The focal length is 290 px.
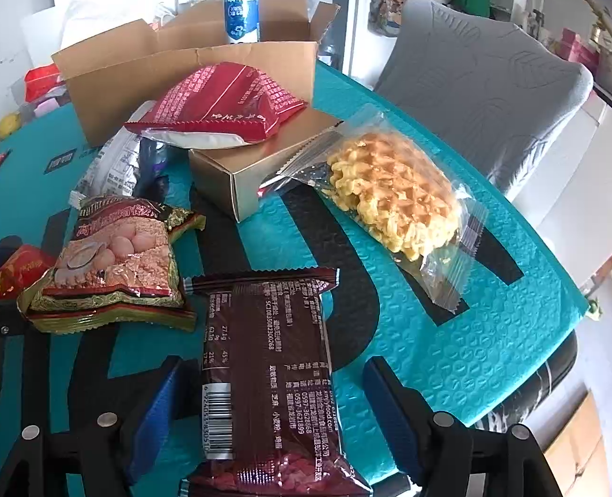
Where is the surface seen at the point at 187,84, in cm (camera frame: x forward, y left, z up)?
(15.1, 7.0, 10.5)

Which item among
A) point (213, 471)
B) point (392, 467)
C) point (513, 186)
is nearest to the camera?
point (213, 471)

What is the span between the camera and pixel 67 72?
0.569 ft

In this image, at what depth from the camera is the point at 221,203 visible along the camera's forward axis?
16.8 cm

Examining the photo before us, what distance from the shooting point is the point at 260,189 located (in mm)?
165

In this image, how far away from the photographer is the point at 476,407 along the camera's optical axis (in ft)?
0.34

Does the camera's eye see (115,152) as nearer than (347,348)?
No

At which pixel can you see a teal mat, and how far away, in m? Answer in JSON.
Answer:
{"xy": [470, 346], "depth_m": 0.123}

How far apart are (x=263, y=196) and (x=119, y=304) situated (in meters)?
0.10

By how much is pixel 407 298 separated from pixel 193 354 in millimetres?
109

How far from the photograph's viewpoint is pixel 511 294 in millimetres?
144

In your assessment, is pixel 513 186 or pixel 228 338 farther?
pixel 513 186

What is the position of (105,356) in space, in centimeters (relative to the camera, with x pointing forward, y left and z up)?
(10.9, 9.6, -5.1)

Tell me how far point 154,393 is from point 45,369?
0.09 m

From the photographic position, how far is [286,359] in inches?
3.76

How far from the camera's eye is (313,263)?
15.5 cm

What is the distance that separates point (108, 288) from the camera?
9.3 centimetres

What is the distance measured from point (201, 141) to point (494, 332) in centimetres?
18.6
